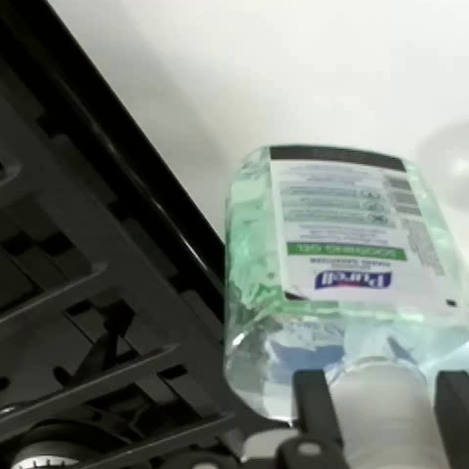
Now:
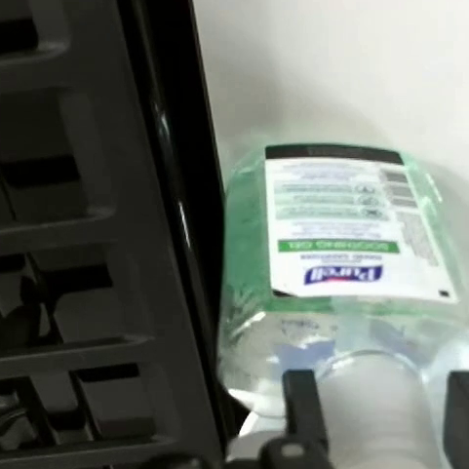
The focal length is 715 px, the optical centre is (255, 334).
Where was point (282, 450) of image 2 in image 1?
on the gripper
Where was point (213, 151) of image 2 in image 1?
[181, 182]
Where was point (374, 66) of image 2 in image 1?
[273, 73]
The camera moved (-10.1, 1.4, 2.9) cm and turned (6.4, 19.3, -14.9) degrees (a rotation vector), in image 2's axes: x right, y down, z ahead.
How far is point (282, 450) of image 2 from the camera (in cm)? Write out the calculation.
Match in image 1: it moves with the camera, so can't triangulate
Depth by eye ≈ 12.6 cm
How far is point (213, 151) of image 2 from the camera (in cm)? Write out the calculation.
Match in image 1: (181, 182)
Lens distortion: small
Corrected for the turn = (181, 182) rotated by (-6.4, -19.3, 14.9) degrees = (-39, 207)
Disparity in x = -39 - 213 = -252 px
Pixels from centre = -39 - 255 = -294 px
Depth = (focal length * move right - pixels from centre * move ahead) / disparity = (715 * (-10.1) - (-294) * 2.9) / (-252) = (-7221.5 - (-852.6)) / (-252) = -6368.9 / (-252) = 25.3 cm
